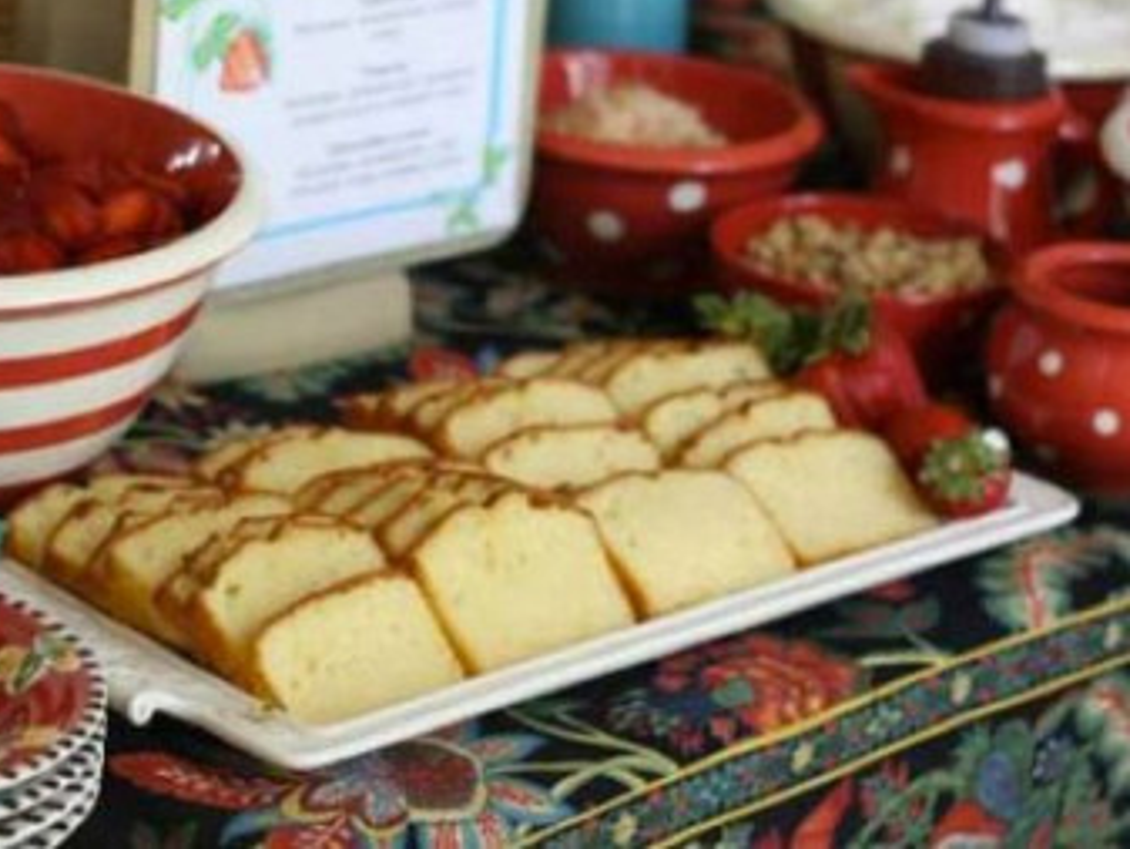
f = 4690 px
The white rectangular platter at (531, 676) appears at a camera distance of 1.79 meters.
